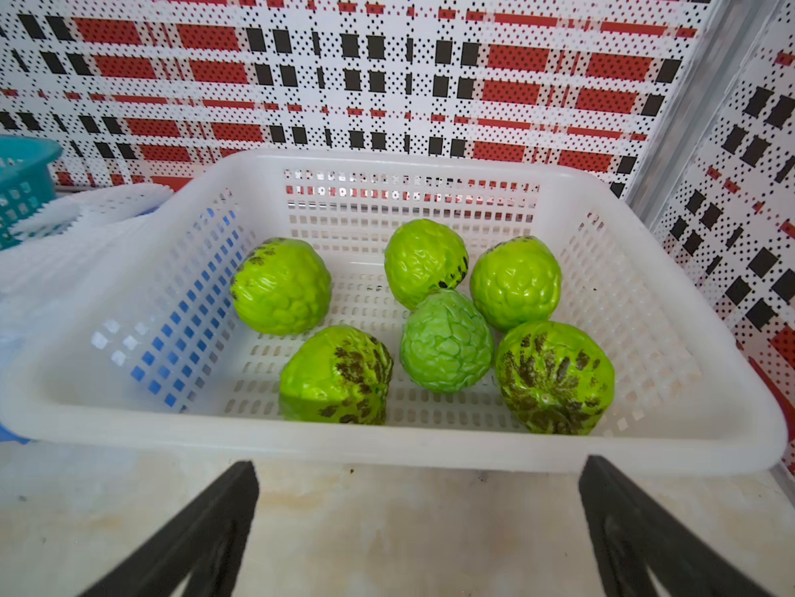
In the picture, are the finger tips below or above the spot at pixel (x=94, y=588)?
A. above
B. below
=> A
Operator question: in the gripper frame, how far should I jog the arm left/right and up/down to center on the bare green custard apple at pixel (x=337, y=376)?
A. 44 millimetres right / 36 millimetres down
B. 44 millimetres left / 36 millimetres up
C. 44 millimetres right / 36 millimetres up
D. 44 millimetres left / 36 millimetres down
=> D
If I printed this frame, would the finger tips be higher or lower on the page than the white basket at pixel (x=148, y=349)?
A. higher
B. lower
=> B
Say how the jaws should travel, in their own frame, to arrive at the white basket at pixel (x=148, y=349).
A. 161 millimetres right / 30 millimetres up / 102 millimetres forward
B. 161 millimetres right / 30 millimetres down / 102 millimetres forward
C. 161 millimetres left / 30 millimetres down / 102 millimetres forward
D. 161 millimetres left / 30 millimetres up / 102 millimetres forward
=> C
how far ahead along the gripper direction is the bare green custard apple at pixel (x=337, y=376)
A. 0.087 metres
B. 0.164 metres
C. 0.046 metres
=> A
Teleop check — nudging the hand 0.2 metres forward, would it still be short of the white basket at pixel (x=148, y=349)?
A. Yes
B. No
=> B
